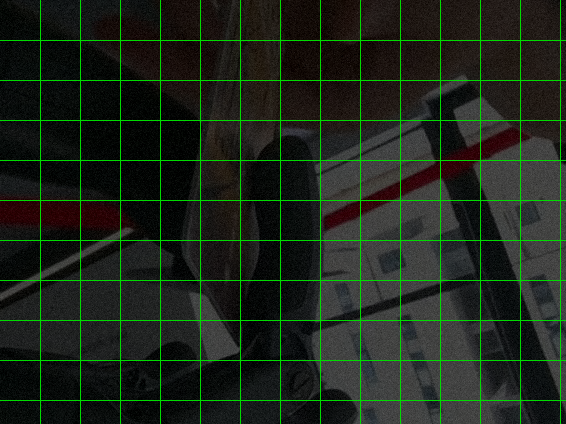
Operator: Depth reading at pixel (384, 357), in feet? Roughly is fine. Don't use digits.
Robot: Thirteen feet
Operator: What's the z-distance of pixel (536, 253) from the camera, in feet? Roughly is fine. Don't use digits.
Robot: Eleven feet
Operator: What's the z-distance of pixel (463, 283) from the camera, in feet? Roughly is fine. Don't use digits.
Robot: Twelve feet
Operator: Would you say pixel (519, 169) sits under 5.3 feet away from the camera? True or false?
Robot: False
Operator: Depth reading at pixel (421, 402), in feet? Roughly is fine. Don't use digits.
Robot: Twelve feet
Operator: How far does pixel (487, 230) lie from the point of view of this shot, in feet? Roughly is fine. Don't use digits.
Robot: Eleven feet
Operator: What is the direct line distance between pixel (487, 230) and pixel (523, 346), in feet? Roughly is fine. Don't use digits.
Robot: Two feet
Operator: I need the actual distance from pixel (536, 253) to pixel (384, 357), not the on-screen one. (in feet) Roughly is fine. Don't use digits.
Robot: Four feet
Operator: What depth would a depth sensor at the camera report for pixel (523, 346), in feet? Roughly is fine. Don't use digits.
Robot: Eleven feet
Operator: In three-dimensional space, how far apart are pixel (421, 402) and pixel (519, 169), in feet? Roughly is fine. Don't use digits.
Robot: Five feet
